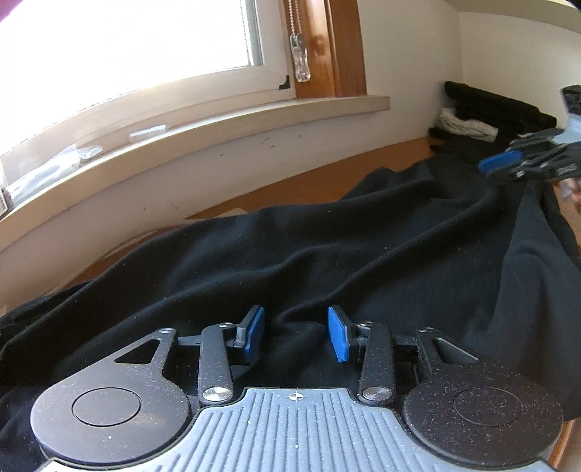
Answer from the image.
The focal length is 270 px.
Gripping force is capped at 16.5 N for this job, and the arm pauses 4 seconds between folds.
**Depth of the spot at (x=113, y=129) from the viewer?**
About 11.7 inches.

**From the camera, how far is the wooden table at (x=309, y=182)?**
15.5 inches or so.

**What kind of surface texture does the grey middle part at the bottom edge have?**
Parallel raised ridges

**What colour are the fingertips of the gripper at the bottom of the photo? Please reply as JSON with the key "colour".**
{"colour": "blue"}

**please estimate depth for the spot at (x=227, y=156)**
Roughly 13.3 inches from the viewpoint.

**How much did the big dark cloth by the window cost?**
Can't tell from the photo

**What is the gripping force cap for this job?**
The gripping force is capped at 16.5 N.

